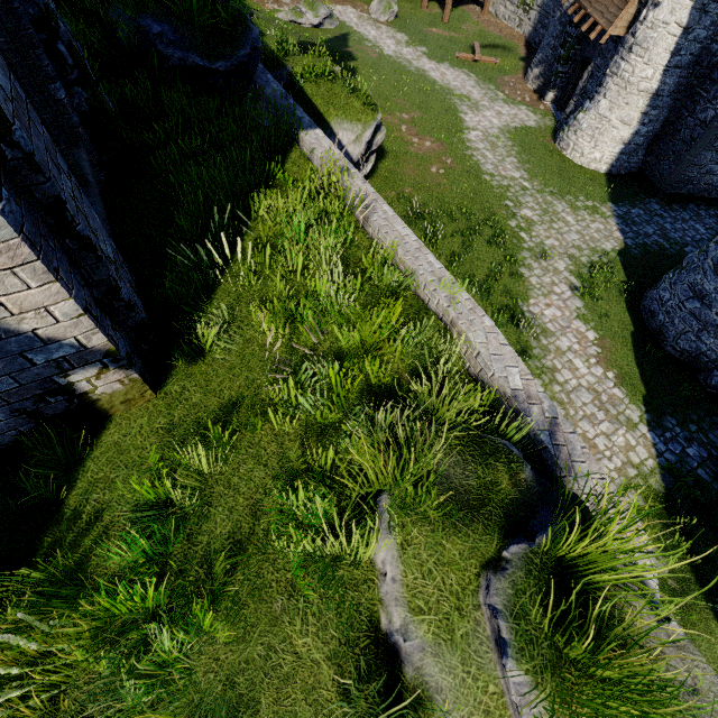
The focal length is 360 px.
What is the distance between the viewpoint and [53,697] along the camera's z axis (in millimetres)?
2799

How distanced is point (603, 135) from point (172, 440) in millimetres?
22241

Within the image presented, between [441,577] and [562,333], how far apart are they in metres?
11.1

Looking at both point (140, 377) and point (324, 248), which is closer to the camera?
point (140, 377)

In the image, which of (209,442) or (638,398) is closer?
(209,442)

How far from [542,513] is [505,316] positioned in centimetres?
960

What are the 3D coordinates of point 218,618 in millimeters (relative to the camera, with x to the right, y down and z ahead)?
(-1237, 2282, 3154)

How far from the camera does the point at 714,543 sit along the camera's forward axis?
820 centimetres

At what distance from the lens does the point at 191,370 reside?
4422 mm

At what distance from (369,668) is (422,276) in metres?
4.91

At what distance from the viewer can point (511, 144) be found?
61.7 feet

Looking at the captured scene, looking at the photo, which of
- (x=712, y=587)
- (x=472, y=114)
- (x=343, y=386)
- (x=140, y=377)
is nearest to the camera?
(x=140, y=377)

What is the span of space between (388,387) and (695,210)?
21.1 meters

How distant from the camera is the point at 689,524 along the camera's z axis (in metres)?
8.58

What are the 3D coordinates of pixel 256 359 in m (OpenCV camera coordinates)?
(-1.32, 0.01, 4.62)

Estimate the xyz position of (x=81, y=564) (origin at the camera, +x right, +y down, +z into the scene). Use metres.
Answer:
(-2.49, 1.85, 3.22)

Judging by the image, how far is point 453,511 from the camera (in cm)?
332

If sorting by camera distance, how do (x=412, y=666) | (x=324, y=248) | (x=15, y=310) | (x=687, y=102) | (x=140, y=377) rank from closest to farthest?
(x=15, y=310), (x=412, y=666), (x=140, y=377), (x=324, y=248), (x=687, y=102)

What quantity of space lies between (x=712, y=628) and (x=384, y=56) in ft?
102

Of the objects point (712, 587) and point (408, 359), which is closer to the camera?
point (408, 359)

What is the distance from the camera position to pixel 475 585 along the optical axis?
2977 millimetres

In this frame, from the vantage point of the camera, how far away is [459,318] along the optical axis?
539 centimetres

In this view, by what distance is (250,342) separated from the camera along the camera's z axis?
15.6 ft
